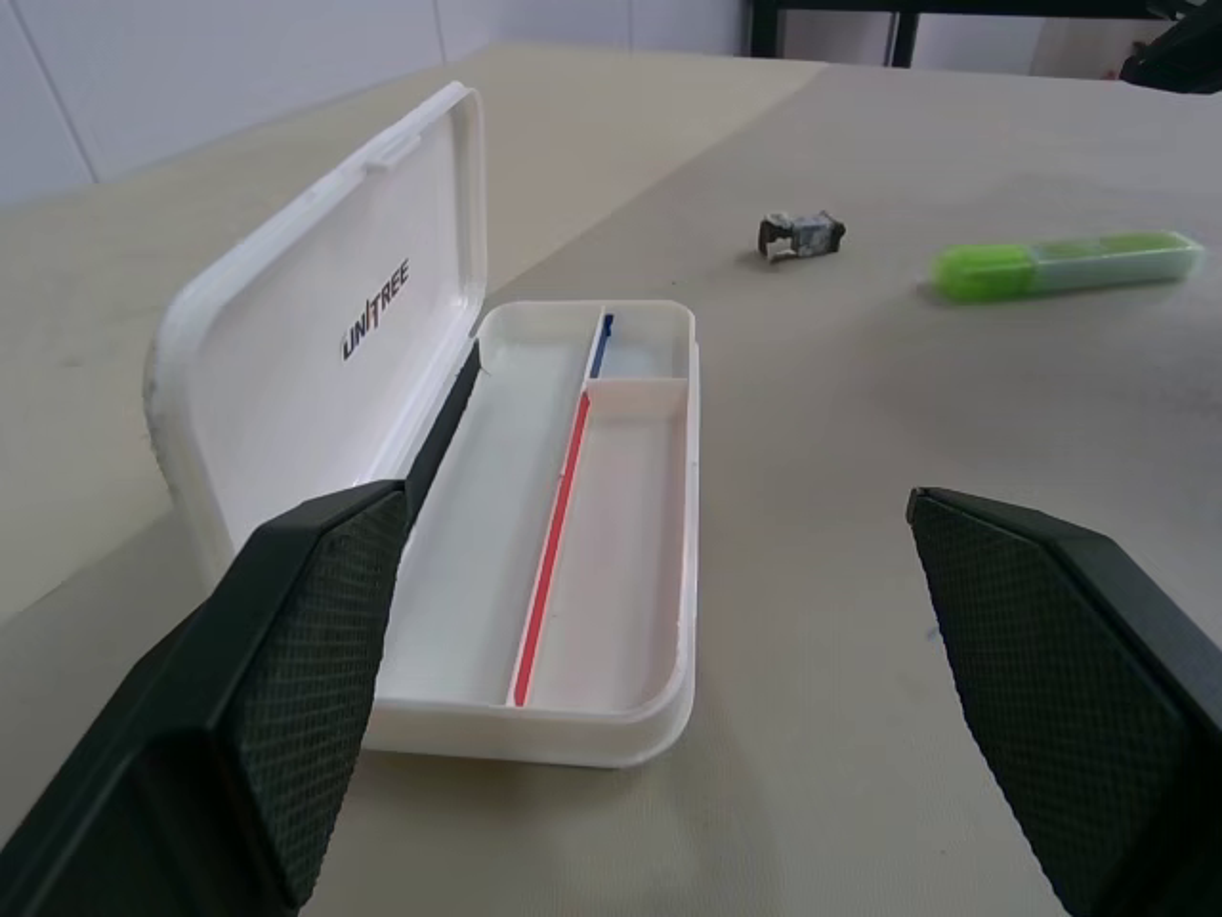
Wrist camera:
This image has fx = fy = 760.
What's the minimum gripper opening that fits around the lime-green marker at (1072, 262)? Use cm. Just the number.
2.3
